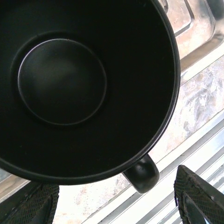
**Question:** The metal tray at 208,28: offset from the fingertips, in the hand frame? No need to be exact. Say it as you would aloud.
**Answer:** Right: ten centimetres; up: six centimetres; forward: fourteen centimetres

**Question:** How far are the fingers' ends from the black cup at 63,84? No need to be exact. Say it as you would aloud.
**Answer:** Eight centimetres

